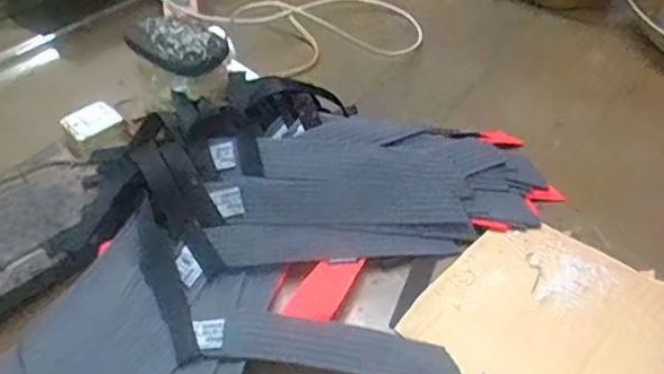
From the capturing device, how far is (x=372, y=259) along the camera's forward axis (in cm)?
49.6

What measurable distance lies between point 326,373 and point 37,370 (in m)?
0.20

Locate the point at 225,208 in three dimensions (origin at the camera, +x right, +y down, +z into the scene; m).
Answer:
(-0.083, 0.017, 0.494)

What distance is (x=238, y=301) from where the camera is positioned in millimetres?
459

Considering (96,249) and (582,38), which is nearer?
(96,249)

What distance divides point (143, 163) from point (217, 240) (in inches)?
3.34

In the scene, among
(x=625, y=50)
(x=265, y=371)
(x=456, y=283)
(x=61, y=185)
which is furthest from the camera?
(x=625, y=50)

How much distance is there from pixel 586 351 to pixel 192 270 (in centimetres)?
28.5

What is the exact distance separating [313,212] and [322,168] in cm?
3.7

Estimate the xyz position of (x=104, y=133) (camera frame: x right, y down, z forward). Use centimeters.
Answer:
(-21.4, -5.0, 59.6)

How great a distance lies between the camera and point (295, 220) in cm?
50.1

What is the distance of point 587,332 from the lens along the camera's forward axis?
432mm

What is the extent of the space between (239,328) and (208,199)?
10.8 centimetres

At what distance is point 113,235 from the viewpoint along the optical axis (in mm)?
512

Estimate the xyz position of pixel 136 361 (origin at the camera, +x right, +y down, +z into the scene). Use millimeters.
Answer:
(-134, 119, 436)

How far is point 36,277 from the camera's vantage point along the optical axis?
0.49 metres

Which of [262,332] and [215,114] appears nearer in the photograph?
[262,332]

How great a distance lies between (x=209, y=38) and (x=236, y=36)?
260 mm

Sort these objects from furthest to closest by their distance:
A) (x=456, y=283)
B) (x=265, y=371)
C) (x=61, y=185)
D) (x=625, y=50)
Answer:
(x=625, y=50), (x=61, y=185), (x=456, y=283), (x=265, y=371)

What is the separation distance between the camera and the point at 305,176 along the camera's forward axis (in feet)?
1.67

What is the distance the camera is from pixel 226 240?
489 mm

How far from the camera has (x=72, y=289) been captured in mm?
483

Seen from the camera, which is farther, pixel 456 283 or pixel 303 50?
pixel 303 50
